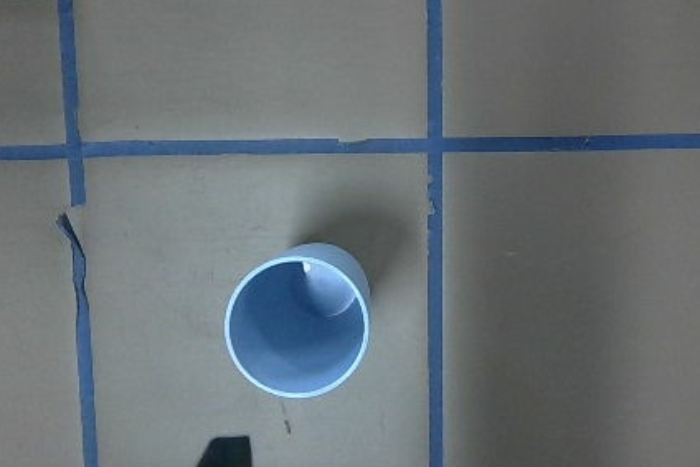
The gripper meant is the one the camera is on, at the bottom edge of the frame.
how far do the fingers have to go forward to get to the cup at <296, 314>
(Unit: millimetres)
349 mm in the pointing direction.
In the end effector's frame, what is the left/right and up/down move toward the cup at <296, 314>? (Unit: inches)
The gripper should go 3.8 in left and 2.7 in down.
